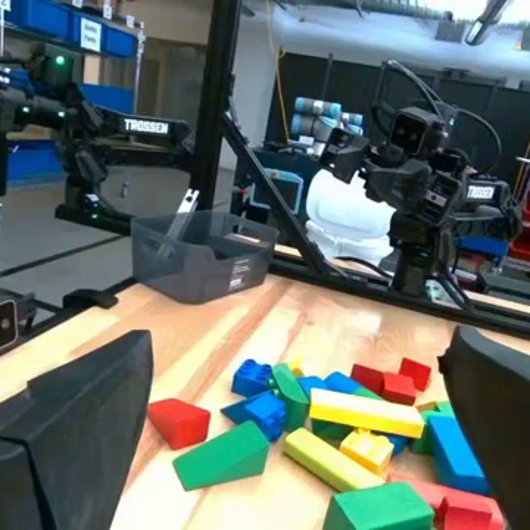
Question: how far is the square yellow brick seen at column 365, row 448 off the gripper line vertically in the hand cam
(1) 19.9 centimetres down
(2) 19.9 centimetres up
Answer: (1)

Question: Looking at the gripper, is the green block seen at column 228, row 458 off to its left or its right?
(1) left
(2) right
Answer: (1)

Question: how far till the fingertips are even with the small blue square block seen at column 458, row 465
(1) 26.3 centimetres
(2) 17.8 centimetres
(3) 12.0 centimetres
Answer: (2)

